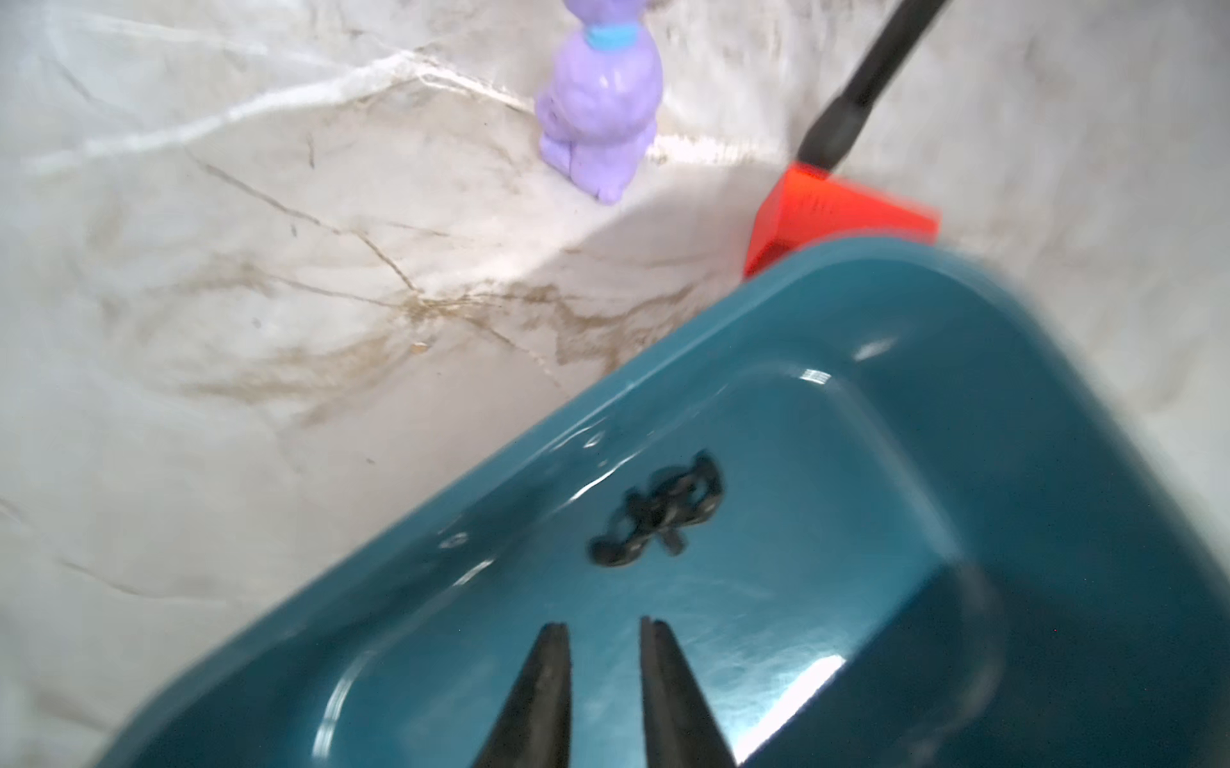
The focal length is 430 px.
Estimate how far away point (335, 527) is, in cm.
14.2
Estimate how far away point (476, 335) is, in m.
0.15
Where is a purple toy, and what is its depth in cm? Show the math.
Location: (596, 107)
Edge pixels: (546, 88), (657, 106)
Size in pixels = sqrt((657 - 546)^2 + (106 - 88)^2) = 112 px
Actual size: about 3.4 cm
Distance from the camera = focal length * actual size / size in pixels = 430 * 3.4 / 112 = 13.1 cm
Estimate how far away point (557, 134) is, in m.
0.15
